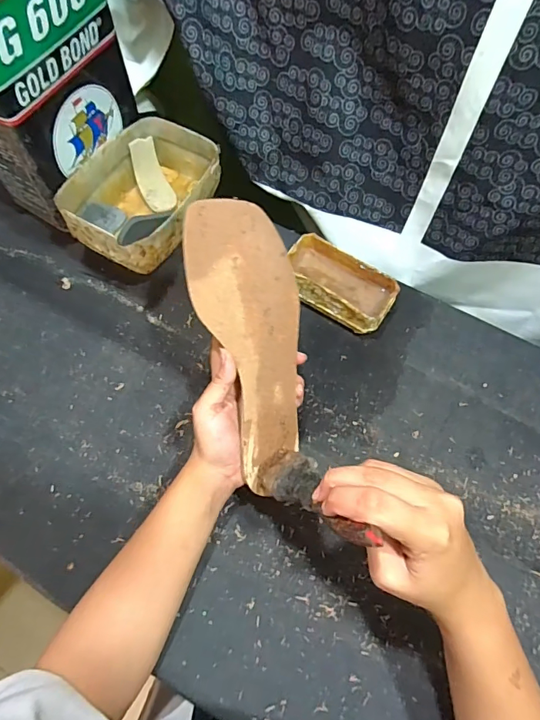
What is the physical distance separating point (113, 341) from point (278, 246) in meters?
0.23

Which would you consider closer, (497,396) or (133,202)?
(497,396)

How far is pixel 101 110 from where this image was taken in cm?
49.1

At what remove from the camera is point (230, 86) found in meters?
0.56

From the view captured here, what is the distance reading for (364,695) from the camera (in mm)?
353

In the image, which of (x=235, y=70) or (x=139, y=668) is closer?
(x=139, y=668)

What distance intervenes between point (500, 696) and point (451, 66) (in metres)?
0.53

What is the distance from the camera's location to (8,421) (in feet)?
1.45

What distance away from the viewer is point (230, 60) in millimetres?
556

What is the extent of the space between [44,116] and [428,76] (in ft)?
1.28

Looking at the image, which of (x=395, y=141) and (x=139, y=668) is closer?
(x=139, y=668)

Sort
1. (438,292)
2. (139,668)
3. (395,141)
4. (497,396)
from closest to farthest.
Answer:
(139,668) < (497,396) < (395,141) < (438,292)

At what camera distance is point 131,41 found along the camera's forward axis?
0.63m

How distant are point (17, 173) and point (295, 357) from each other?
374 mm

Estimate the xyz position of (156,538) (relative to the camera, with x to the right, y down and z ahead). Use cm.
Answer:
(-8.9, 13.9, 34.4)

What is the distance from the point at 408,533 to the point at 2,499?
365mm

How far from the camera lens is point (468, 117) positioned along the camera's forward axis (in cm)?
47.3

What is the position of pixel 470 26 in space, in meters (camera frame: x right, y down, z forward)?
(0.186, -0.309, 0.414)

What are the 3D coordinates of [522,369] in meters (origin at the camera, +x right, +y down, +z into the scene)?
(0.280, 0.011, 0.491)

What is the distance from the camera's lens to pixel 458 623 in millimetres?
260

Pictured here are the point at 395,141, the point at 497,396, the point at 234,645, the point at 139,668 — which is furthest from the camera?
the point at 395,141

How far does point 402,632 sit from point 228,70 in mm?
645

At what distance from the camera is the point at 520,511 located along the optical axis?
454mm
